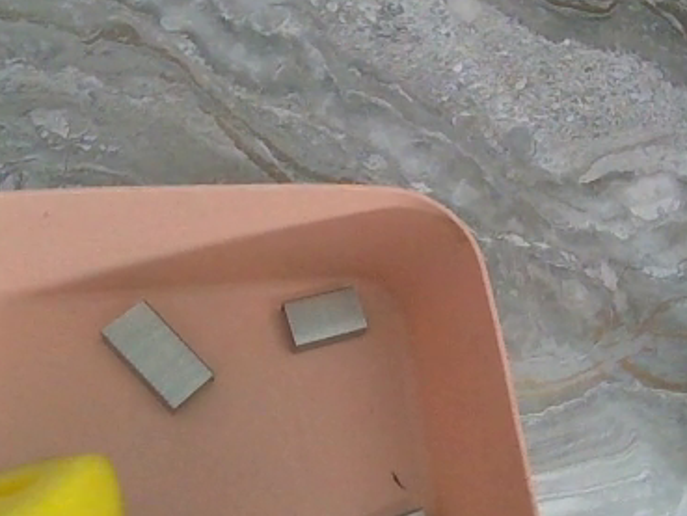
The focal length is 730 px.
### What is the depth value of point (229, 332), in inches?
7.6

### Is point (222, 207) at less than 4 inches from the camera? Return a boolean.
false

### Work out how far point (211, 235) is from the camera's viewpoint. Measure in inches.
6.7

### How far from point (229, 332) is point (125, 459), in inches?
1.5

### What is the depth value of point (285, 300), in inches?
7.8

